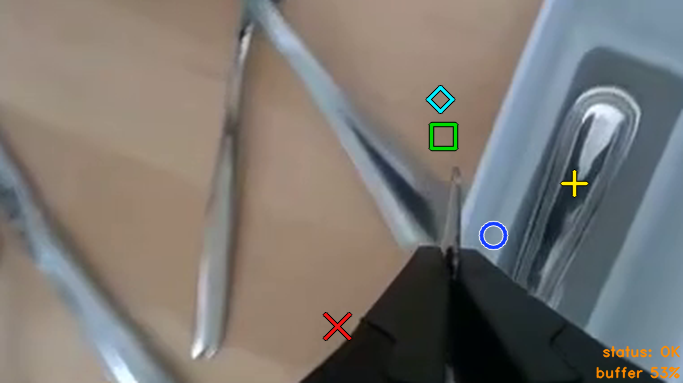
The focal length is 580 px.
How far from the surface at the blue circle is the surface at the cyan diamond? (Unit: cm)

It's about 4.5 centimeters.

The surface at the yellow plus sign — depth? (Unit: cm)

16.5 centimeters, roughly.

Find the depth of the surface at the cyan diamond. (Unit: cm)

About 17.8 centimeters from the camera.

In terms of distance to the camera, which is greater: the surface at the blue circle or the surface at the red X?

The more distant is the surface at the red X.

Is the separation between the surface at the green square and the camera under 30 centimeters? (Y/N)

Y.

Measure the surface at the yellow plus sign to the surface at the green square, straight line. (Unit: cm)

Somewhere around 4.2 centimeters.

